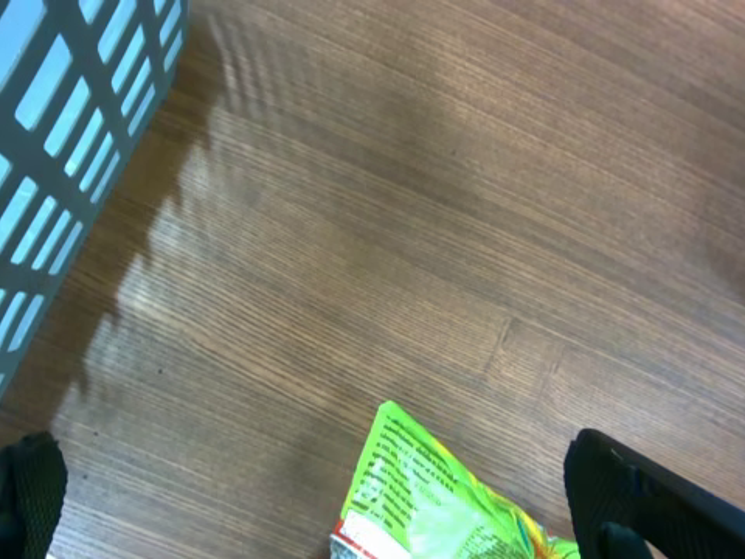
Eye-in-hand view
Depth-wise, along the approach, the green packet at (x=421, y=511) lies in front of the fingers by 10.4 cm.
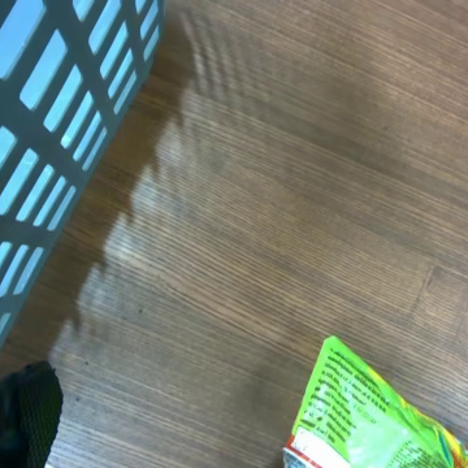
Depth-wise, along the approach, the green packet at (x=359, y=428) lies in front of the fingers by 10.3 cm.
